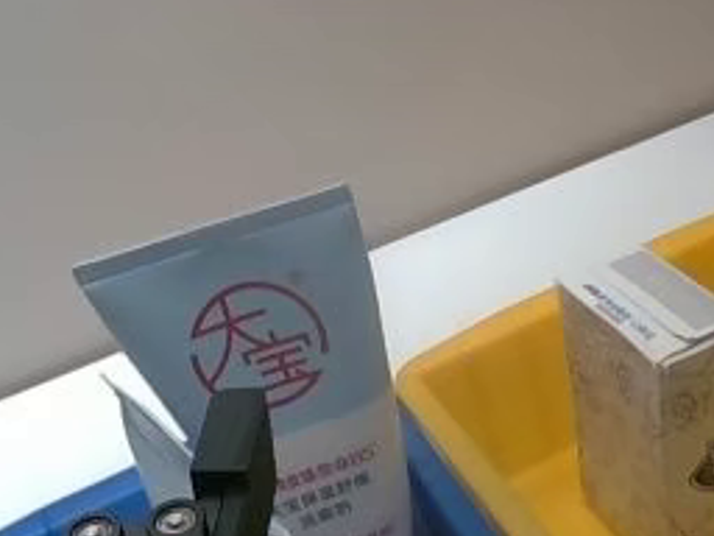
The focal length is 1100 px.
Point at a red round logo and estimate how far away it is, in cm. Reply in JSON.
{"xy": [260, 333], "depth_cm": 26.1}
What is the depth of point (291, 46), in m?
0.535
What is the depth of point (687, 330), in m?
0.325
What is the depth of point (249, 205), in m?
0.565
